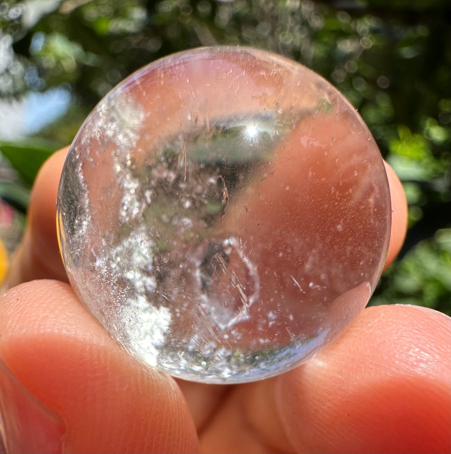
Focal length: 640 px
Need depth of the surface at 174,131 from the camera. Approximately 5.7 cm
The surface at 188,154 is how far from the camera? Approximately 5.6 cm
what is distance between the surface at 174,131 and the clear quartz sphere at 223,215 Approximately 0.9 cm
